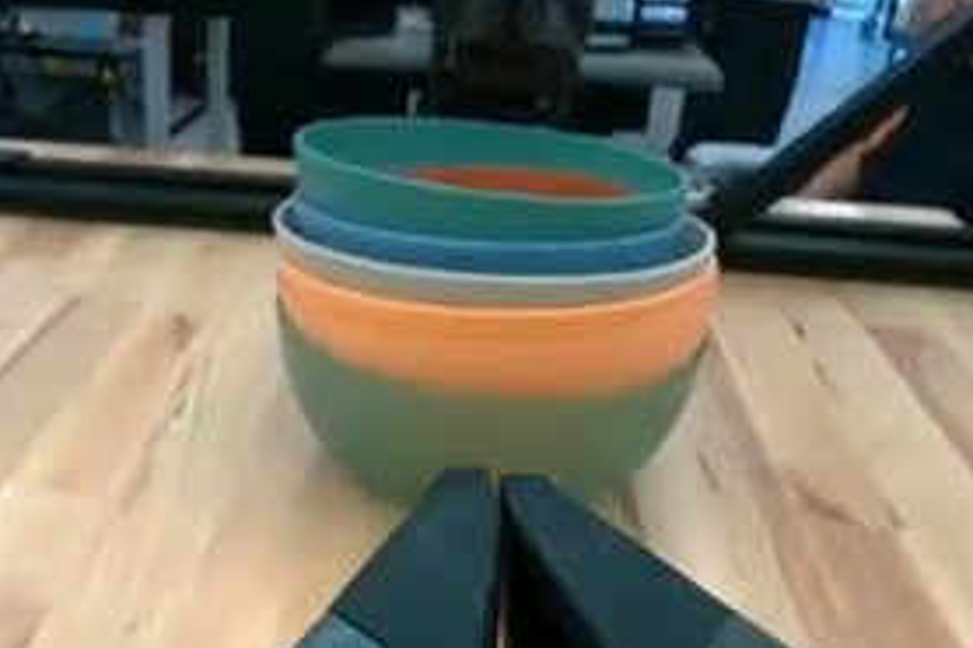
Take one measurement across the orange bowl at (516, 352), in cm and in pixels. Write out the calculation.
Physical size ≈ 14.6 cm
Edges: (298, 327), (704, 334)
Size in the image = √((704 - 298)² + (334 - 327)²) = 406 px
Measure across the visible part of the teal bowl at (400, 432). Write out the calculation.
Physical size ≈ 13.5 cm
Edges: (300, 402), (662, 441)
Size in the image = √((662 - 300)² + (441 - 402)²) = 364 px
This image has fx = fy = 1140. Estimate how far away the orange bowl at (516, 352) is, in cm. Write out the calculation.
Distance = focal length × physical size / size in the image = 1140 × 14.6 / 406 = 41.0 cm
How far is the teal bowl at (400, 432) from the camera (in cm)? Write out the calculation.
Distance = focal length × physical size / size in the image = 1140 × 13.5 / 364 = 42.3 cm
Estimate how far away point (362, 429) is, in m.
0.408
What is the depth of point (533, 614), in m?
0.087
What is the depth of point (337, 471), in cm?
46.4
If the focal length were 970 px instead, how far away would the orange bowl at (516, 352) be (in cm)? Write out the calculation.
Distance = focal length × physical size / size in the image = 970 × 14.6 / 406 = 34.9 cm
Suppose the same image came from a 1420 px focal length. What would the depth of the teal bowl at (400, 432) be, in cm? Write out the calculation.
Distance = focal length × physical size / size in the image = 1420 × 13.5 / 364 = 52.7 cm
